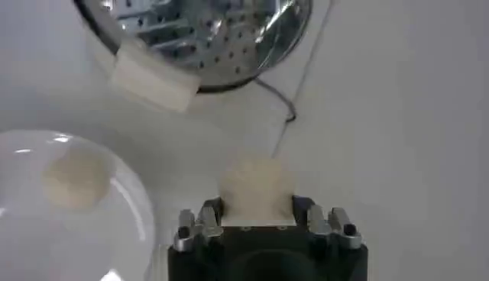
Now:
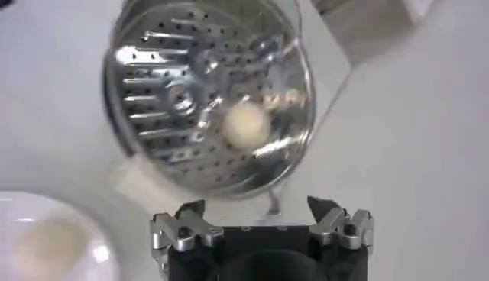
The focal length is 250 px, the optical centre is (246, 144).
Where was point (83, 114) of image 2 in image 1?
[67, 46]
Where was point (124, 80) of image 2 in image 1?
out of view
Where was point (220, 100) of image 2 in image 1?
out of view
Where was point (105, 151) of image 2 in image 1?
[102, 82]
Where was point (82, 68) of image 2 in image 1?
out of view
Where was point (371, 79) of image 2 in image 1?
out of view
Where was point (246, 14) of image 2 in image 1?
out of view
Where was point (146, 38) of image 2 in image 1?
out of view
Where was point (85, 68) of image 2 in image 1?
out of view
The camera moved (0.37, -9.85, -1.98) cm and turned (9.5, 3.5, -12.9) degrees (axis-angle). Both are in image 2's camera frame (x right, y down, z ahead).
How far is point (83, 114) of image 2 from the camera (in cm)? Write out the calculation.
Match in image 1: (67, 46)
Lens distortion: small
Without the rotation = (67, 46) rotated by (-9.5, -3.5, 12.9) degrees = (77, 50)
Disparity in y = 50 − 114 = -64 px
Pixels from centre = 50 − 144 = -94 px
Depth = (focal length × move down − pixels from centre × move ahead) ÷ disparity = (250 × (-9.85) − (-94) × (-1.98)) ÷ (-64) = (-2462.5 − 186.12) ÷ (-64) = -2648.62 ÷ (-64) = 41.4 cm
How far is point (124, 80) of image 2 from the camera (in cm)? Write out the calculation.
Match in image 1: out of view, so can't triangulate
Depth ≈ 31.2 cm
